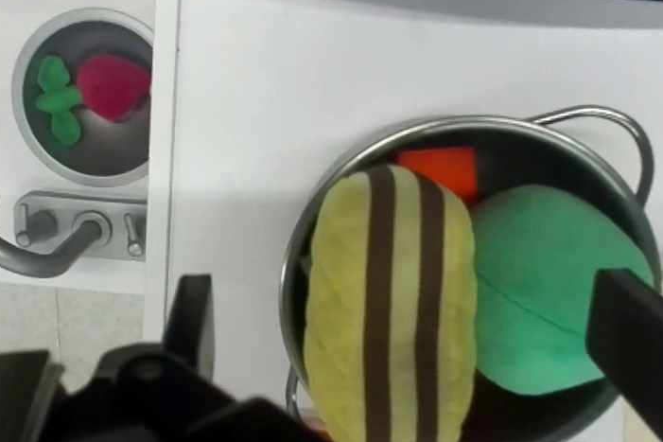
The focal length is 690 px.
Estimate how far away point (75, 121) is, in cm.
67.4
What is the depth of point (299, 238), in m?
0.24
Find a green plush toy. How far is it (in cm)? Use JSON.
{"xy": [548, 291], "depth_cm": 19.9}
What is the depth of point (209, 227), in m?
0.28
